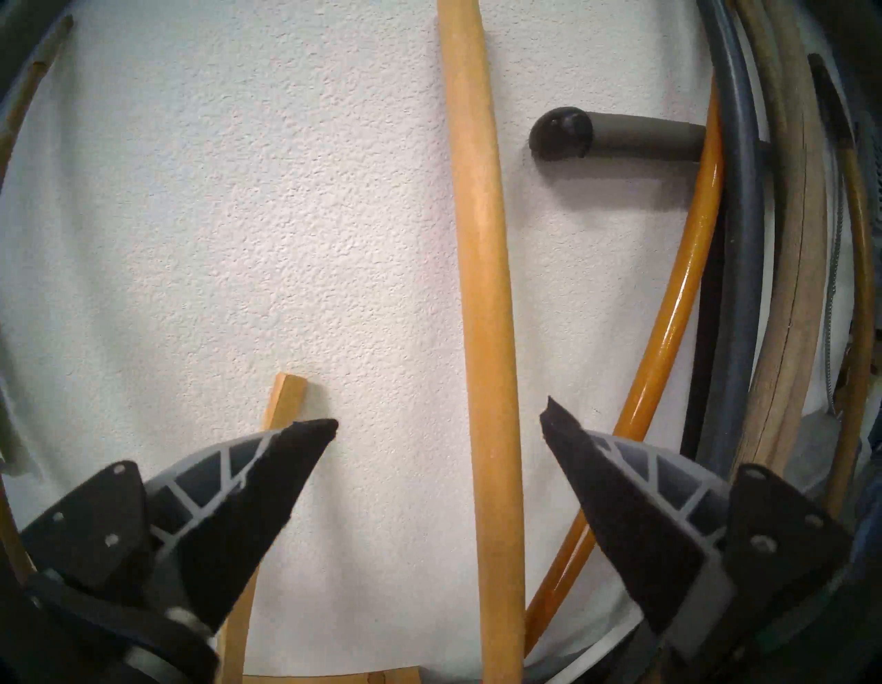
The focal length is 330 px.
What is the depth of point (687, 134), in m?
0.24
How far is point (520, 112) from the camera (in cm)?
25.0
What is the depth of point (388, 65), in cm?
22.3
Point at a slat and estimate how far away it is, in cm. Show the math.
Position in the image: (482, 286)
Opposite edges: (463, 343), (514, 339)
Apparent size = sqrt((514 - 463)^2 + (343 - 339)^2) = 51 px
Real size: about 2.9 cm
Depth = focal length * real size / apparent size = 330 * 2.9 / 51 = 18.8 cm
